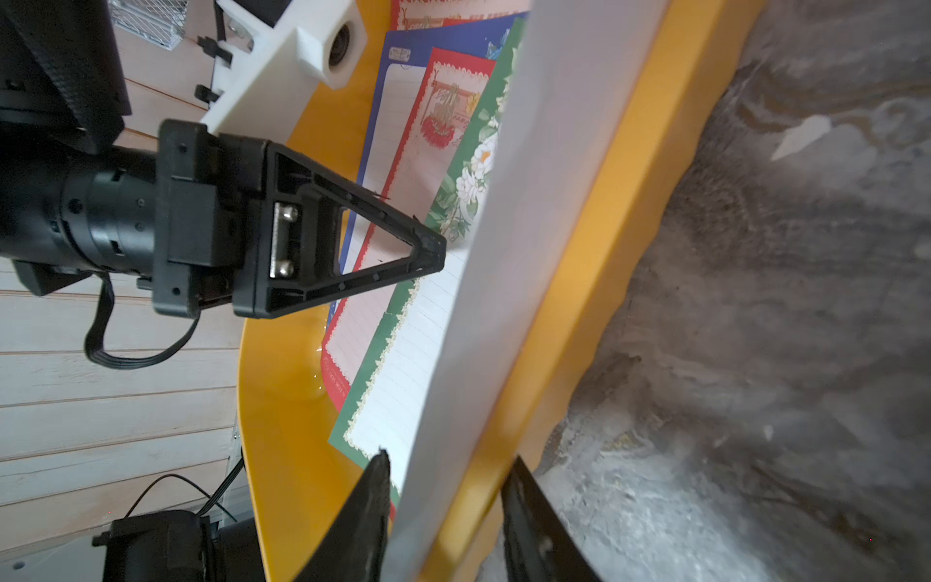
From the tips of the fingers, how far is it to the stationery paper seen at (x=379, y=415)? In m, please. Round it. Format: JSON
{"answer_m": 0.10}
